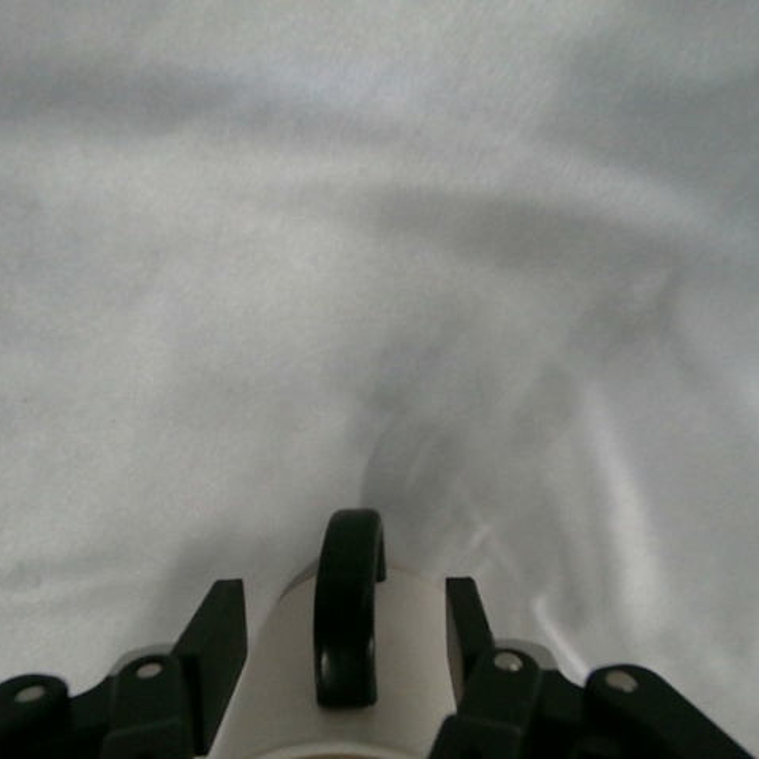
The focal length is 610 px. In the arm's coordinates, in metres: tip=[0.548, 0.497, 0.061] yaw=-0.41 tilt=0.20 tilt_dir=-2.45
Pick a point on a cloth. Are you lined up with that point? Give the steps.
Cloth: at (519, 277)
Where the gripper would land: (344, 604)
Offset right in the picture ≈ 0.050 m
Offset up in the picture ≈ 0.080 m
Picture right, in the arm's axes = (cos(yaw), sin(yaw)) = (cos(-0.41), sin(-0.41)) = (0.917, -0.399)
Picture up, in the arm's axes = (-sin(yaw), cos(yaw)) = (0.399, 0.917)
Move = offset right * picture right + offset up * picture up = 0.050 * (0.917, -0.399) + 0.080 * (0.399, 0.917) = (0.078, 0.053) m
Target = tip + move = (0.548, 0.497) + (0.078, 0.053) = (0.626, 0.550) m
Distance to move = sqrt(0.078^2 + 0.053^2) = 0.094 m
Lined up (within 0.02 m)? 0.094 >= 0.02, so no
